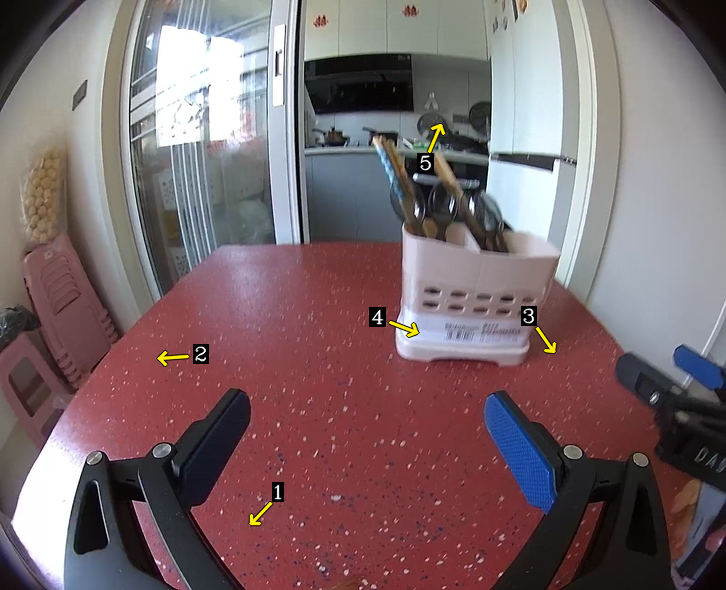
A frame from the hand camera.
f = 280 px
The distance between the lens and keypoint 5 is 193 cm.
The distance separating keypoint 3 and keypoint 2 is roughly 51 cm.
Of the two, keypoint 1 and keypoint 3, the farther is keypoint 3.
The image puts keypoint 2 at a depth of 28 cm.
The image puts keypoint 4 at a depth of 28 cm.
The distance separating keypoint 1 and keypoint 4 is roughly 23 cm.
